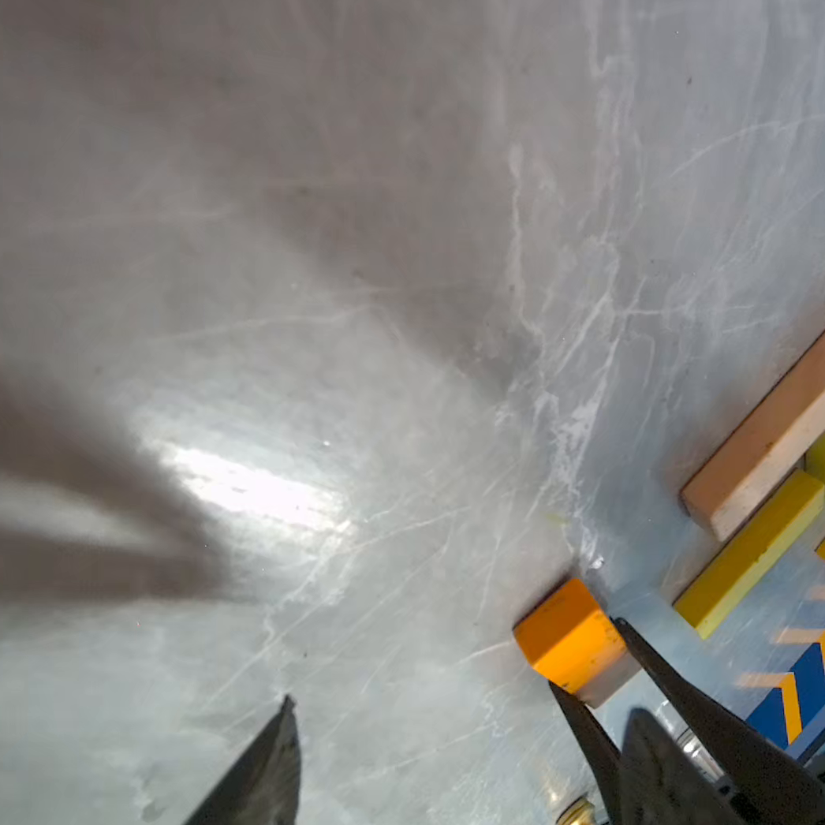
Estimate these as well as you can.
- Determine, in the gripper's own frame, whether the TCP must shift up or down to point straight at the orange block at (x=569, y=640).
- Down.
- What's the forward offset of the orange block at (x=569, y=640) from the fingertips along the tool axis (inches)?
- 2.6 in.
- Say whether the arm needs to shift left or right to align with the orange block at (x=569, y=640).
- Right.
